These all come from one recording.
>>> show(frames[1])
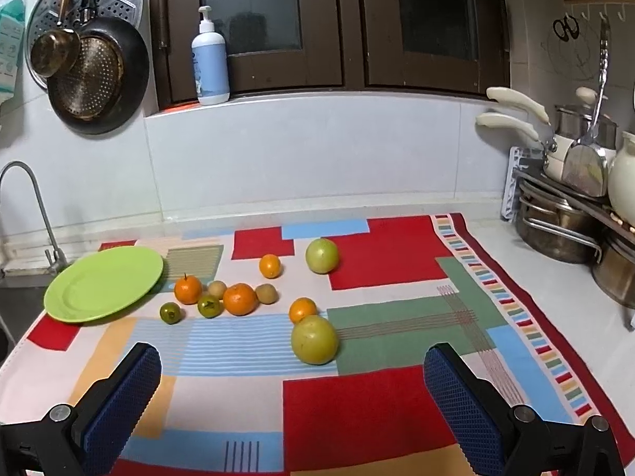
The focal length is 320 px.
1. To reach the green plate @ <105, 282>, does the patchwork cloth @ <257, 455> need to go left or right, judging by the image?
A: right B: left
B
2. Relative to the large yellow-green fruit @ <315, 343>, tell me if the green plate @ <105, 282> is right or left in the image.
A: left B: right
A
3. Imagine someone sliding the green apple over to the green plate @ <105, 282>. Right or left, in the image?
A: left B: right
A
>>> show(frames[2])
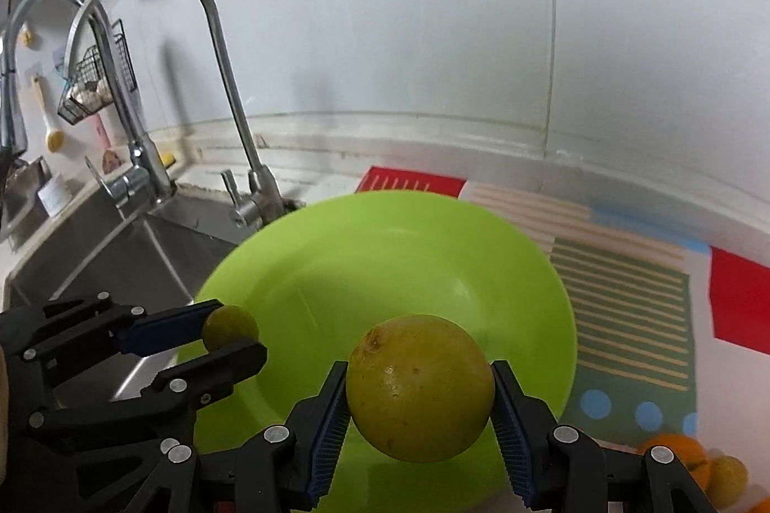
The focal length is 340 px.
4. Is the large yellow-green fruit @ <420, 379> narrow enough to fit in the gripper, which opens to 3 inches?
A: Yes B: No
A
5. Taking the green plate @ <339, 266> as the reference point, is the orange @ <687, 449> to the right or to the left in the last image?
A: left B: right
B
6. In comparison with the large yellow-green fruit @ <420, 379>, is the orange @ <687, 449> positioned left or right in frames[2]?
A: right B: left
A
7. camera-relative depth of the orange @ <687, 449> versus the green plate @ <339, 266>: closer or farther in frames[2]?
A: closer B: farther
A
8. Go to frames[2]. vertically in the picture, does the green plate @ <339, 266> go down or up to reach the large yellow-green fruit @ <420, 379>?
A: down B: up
A
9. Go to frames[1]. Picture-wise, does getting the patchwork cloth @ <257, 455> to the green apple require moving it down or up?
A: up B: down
A
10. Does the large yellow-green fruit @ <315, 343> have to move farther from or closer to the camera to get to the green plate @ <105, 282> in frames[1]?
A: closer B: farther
B
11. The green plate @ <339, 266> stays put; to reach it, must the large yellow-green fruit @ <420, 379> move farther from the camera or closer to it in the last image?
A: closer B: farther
B
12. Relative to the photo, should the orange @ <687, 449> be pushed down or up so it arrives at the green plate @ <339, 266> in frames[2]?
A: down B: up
B
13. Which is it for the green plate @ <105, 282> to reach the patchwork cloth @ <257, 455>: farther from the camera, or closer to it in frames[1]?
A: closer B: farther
A
